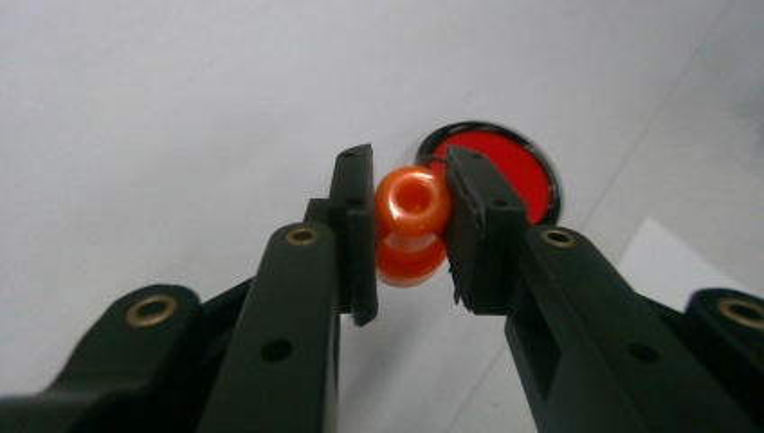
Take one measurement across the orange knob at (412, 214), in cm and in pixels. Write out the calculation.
Real span ≈ 3.3 cm
Opposite edges: (412, 166), (412, 285)
Span in pixels = 285 - 166 = 119 px
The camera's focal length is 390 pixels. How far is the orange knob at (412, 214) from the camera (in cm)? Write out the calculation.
Distance from the camera = focal length * real span / span in pixels = 390 * 3.3 / 119 = 10.8 cm
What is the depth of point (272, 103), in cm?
19.3
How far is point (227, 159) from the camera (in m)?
0.173
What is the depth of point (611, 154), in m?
0.210
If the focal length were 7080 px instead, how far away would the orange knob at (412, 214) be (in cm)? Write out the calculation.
Distance from the camera = focal length * real span / span in pixels = 7080 * 3.3 / 119 = 196.3 cm
